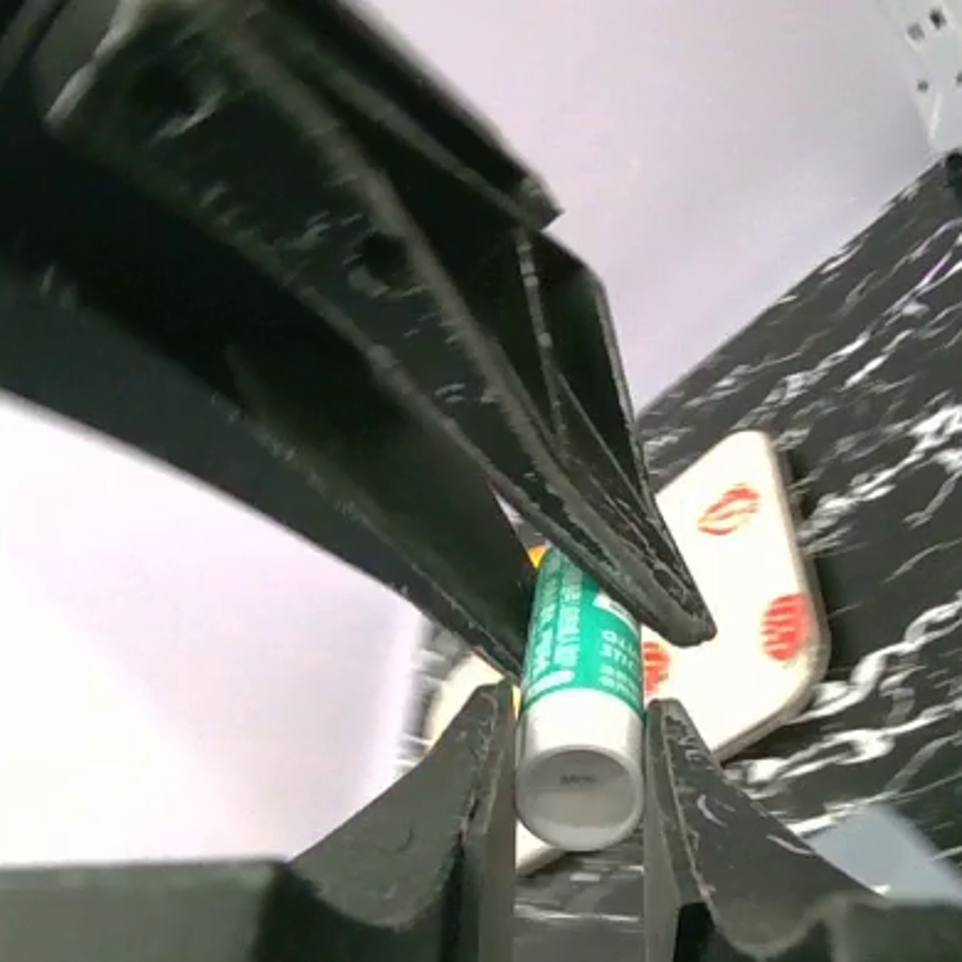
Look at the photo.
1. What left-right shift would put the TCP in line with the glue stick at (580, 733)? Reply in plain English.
Relative to the jaws, the side-to-side position of the glue stick at (580, 733) is 0.1 centimetres to the left.
